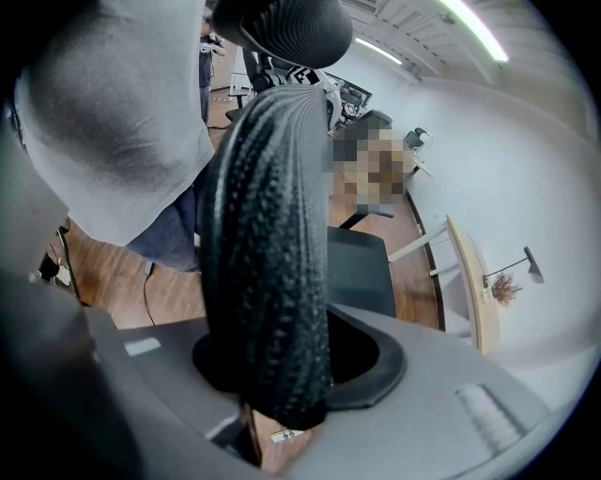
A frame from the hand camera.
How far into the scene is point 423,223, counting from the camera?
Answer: Somewhere near 70.8in.
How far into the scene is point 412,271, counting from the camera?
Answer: Somewhere near 54.7in.
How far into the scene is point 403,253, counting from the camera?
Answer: Somewhere near 46.6in.
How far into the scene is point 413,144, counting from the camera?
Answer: Somewhere near 82.7in.
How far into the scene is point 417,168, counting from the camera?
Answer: Somewhere near 60.4in.
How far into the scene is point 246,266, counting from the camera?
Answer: Somewhere near 2.1in.
